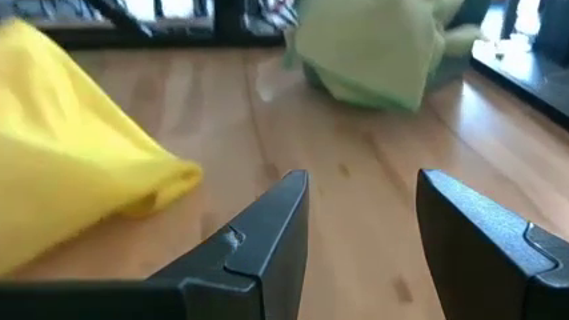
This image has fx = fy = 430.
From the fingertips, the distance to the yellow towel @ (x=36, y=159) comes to 0.221 metres.
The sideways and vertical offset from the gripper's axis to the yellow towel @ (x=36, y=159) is 0.178 metres left and 0.050 metres down.
